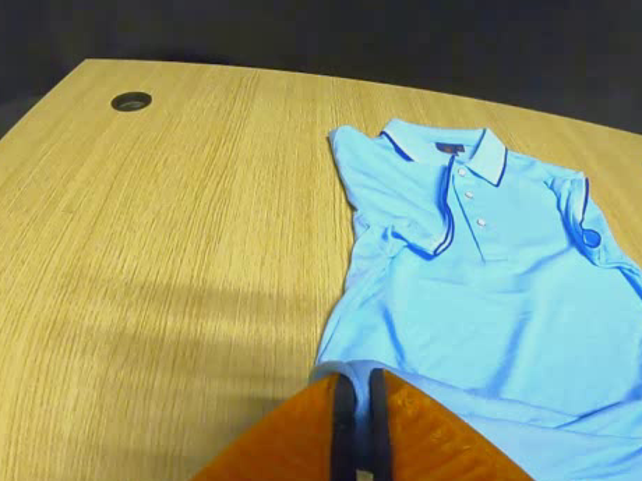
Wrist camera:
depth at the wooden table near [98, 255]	371 millimeters
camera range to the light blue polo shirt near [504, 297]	375 millimeters
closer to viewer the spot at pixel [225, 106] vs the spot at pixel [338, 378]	The spot at pixel [338, 378]
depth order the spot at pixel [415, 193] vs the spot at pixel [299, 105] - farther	The spot at pixel [299, 105]
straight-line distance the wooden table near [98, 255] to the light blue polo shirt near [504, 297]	369 millimeters
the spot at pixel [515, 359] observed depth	327 millimeters
